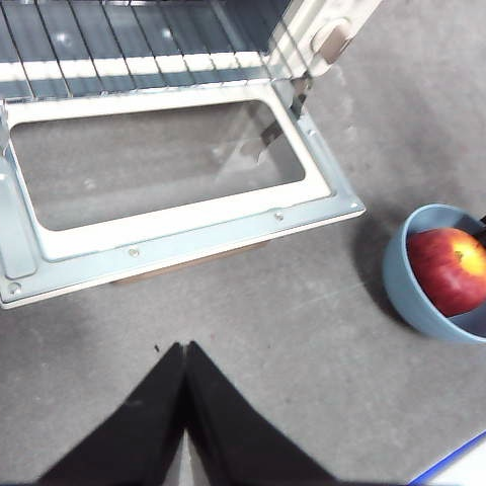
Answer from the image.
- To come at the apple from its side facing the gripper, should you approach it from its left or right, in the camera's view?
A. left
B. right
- A. left
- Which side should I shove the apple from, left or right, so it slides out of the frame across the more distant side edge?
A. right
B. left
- A. right
